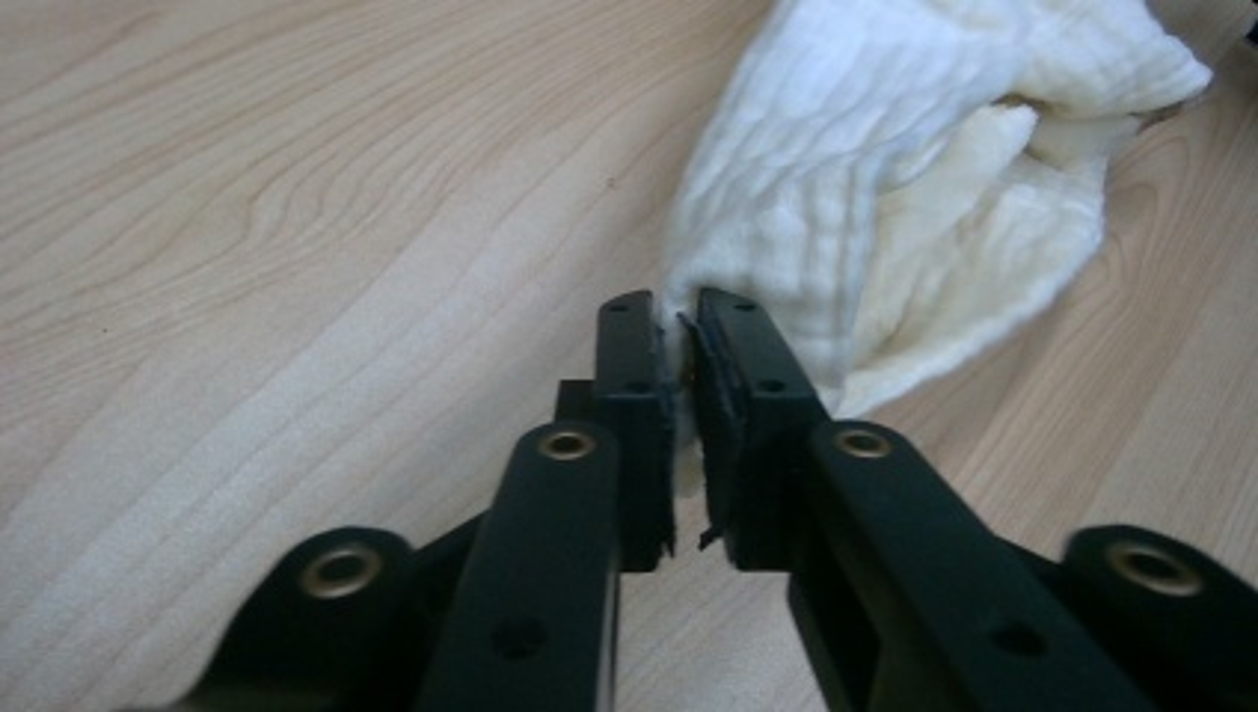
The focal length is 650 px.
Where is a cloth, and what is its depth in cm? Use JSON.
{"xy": [888, 209], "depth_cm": 17.6}
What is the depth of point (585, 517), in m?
0.06
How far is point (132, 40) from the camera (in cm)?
17.5
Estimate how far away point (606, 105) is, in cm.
19.9
